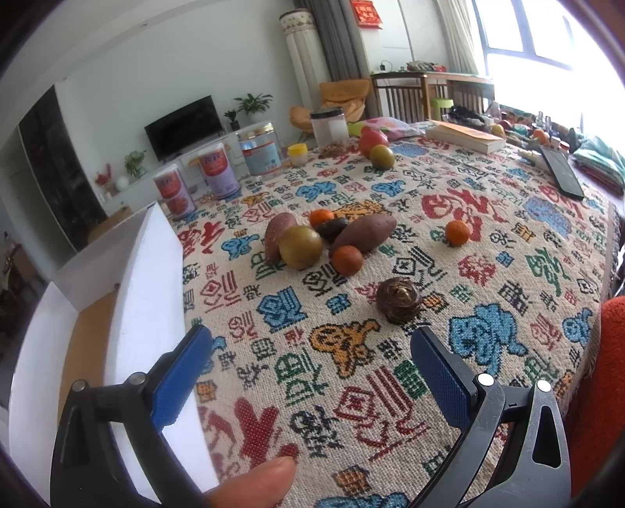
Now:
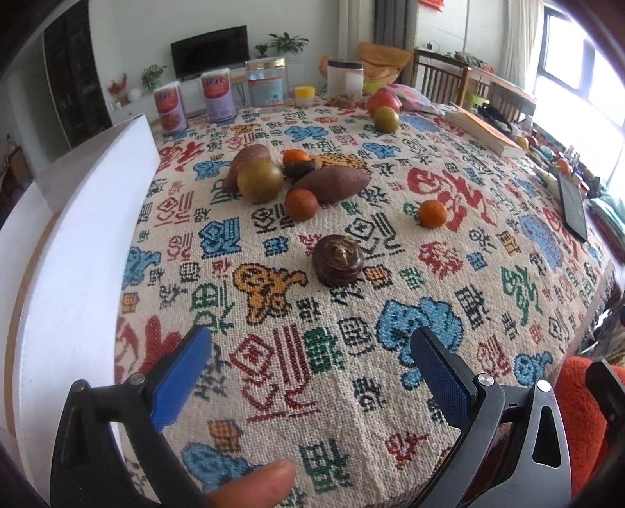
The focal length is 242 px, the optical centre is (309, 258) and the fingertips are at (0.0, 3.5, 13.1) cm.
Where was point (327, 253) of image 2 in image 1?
[391, 296]
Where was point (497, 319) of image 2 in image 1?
[537, 299]
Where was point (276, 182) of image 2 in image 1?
[318, 246]
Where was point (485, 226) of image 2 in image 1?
[500, 226]
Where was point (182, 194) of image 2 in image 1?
[221, 275]
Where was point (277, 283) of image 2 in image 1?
[353, 336]
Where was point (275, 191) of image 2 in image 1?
[318, 254]
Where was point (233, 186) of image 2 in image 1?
[275, 258]
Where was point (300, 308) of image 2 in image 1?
[383, 350]
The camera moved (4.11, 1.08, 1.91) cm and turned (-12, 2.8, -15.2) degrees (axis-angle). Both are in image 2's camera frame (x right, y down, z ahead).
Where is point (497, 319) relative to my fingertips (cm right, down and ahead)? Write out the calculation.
Same point in image 1: (537, 299)
Lens distortion: too large to triangulate
Depth by eye: about 16.3 cm
Right of the camera: about 16.9 cm
Down from the camera: about 5.4 cm
Offset = (right, down, depth) - fingertips = (16.9, 5.4, 16.3) - (0.0, 3.5, 13.1) = (16.9, 1.9, 3.2) cm
Would closing now pinch that exact spot? no
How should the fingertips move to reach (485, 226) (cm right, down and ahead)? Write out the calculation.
Same point in image 1: (500, 226)
Lens distortion: too large to triangulate
Depth by eye: about 23.3 cm
Right of the camera: about 21.2 cm
Down from the camera: about -3.9 cm
Offset = (right, down, depth) - fingertips = (21.2, -3.9, 23.3) - (0.0, 3.5, 13.1) = (21.2, -7.4, 10.2) cm
Would closing now pinch that exact spot? no
